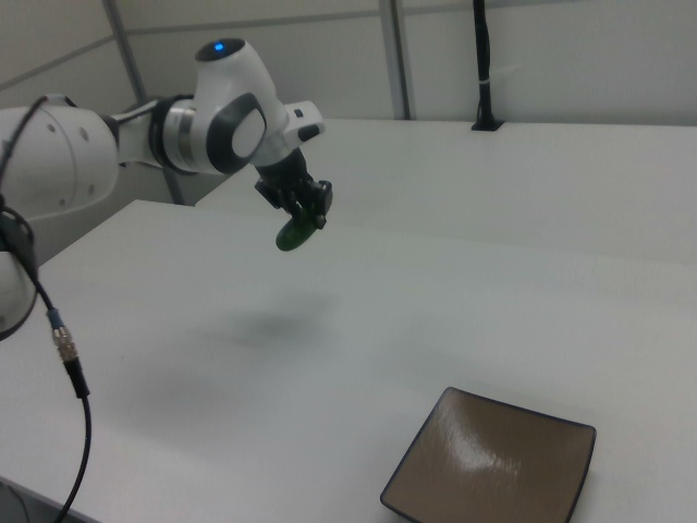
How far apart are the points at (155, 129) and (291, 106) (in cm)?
21.6
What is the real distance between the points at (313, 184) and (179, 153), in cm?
24.1
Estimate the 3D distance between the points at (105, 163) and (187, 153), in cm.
19.5
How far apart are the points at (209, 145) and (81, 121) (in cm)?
19.9
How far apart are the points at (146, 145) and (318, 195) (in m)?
0.276
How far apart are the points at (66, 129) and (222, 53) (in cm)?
27.6
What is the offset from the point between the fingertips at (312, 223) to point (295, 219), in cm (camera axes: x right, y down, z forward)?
-2.7, -0.7, -1.0
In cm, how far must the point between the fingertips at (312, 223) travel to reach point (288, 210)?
5.1
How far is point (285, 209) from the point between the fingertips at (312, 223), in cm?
5.5
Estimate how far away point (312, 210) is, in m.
1.079
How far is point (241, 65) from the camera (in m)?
0.858
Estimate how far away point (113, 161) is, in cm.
67.8
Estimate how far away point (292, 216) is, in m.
1.120
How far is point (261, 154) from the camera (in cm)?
95.6
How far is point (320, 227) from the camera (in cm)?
111.2
